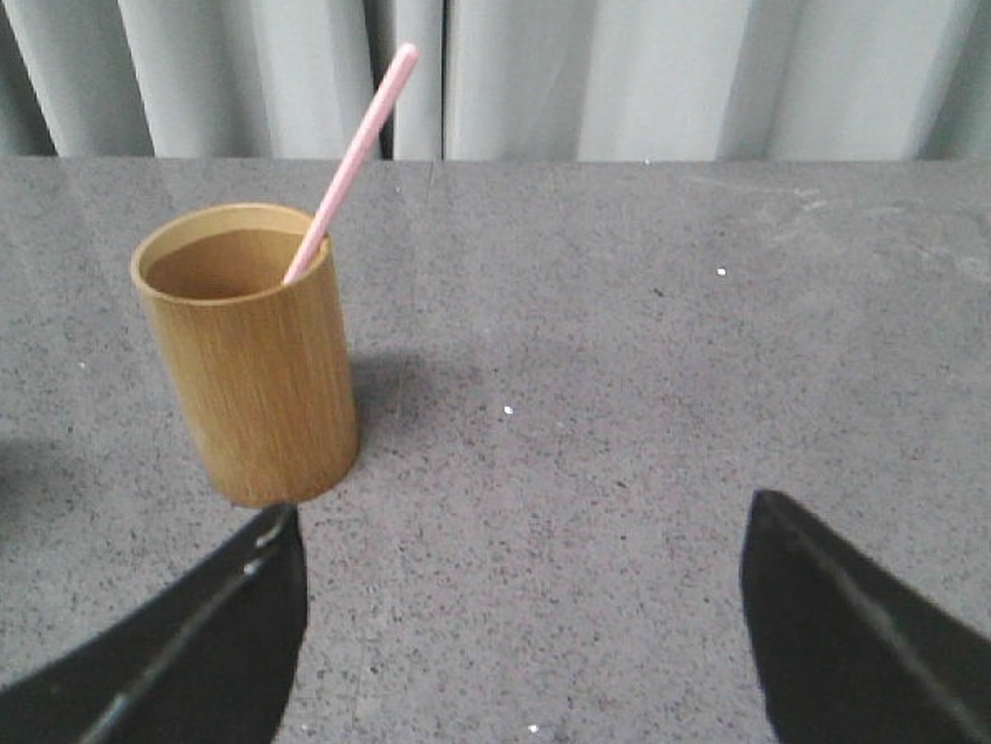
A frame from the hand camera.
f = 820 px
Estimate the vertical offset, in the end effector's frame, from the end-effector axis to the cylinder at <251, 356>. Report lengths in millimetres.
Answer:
58 millimetres down
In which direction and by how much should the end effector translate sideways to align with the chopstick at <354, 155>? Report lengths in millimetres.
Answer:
75 millimetres to the left
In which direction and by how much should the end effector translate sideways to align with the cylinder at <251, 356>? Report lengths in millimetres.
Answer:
118 millimetres to the left
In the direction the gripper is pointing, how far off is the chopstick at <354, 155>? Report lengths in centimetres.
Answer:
Roughly 24.8 centimetres
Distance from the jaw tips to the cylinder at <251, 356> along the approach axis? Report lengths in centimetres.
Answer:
Roughly 22.0 centimetres
